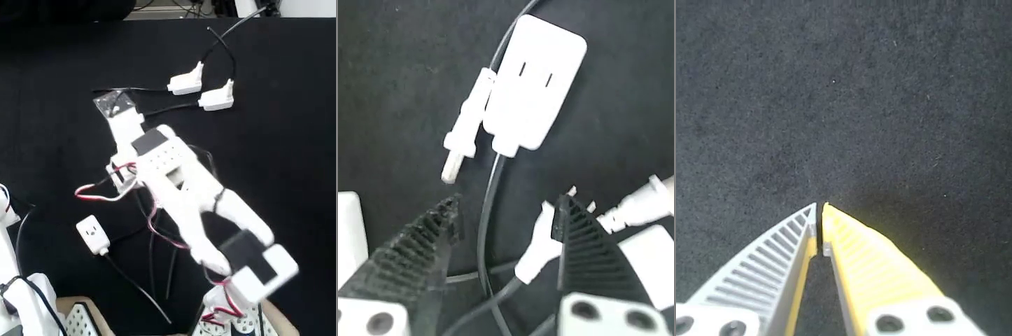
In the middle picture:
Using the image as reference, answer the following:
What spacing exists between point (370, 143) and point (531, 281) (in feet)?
0.378

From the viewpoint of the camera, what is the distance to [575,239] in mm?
105

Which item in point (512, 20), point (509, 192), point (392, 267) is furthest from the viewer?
point (509, 192)

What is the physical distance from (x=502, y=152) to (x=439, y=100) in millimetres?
41

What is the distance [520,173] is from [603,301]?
9.1 cm

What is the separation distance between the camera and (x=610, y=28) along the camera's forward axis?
5.75 inches

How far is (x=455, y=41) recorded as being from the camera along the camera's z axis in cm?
14.7

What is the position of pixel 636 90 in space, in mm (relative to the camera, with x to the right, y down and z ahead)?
(61, -37, 153)

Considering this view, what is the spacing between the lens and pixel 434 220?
11.5cm

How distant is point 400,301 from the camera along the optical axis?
0.079m

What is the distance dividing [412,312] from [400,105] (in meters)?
0.106

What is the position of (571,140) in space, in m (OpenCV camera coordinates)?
(0.032, -0.014, 0.159)

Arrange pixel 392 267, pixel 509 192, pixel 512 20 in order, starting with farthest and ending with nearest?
pixel 509 192
pixel 512 20
pixel 392 267

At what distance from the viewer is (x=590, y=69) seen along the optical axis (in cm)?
15.1

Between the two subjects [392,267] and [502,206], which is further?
[502,206]

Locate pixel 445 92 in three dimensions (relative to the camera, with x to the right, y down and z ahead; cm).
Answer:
(-2.9, -3.7, 15.3)

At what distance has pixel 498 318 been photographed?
0.600 feet

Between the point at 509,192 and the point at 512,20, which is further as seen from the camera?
the point at 509,192

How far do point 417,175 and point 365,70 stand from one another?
5.7cm

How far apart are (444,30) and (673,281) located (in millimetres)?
158

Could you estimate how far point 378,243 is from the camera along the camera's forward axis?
0.176m

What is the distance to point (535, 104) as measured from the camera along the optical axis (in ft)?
0.446
